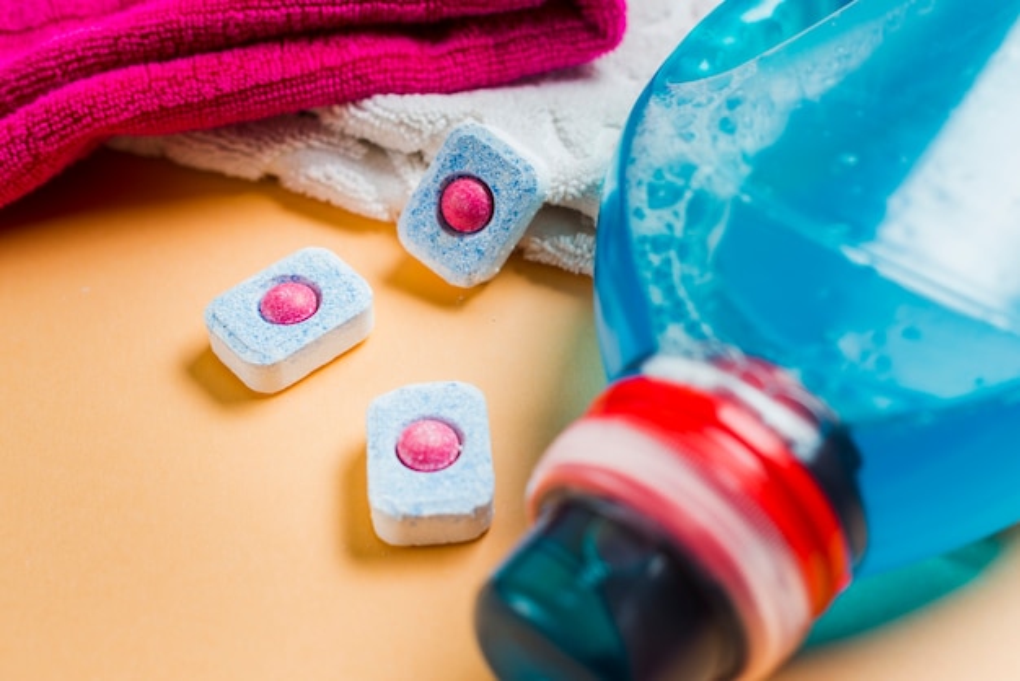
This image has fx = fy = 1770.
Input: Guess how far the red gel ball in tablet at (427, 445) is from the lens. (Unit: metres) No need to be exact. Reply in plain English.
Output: The picture puts the red gel ball in tablet at (427, 445) at a depth of 0.39 metres.
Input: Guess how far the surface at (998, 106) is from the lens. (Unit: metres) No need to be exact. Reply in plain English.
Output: The picture puts the surface at (998, 106) at a depth of 0.38 metres.
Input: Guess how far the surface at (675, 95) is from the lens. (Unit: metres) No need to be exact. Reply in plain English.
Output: The picture puts the surface at (675, 95) at a depth of 0.40 metres.
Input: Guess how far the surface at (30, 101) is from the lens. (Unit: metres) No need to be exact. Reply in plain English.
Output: The picture puts the surface at (30, 101) at a depth of 0.44 metres.
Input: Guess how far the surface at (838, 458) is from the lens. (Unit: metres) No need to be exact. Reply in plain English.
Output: The picture puts the surface at (838, 458) at a depth of 0.33 metres.
